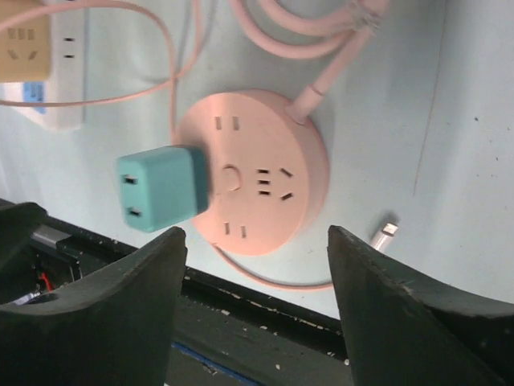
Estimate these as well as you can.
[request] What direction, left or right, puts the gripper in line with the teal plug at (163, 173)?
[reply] Left
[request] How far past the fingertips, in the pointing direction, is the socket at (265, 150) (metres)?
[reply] 0.057 m
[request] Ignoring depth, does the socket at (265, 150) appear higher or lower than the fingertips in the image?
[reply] Higher
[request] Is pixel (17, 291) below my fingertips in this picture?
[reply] Yes
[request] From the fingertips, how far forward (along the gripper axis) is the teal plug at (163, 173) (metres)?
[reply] 0.042 m
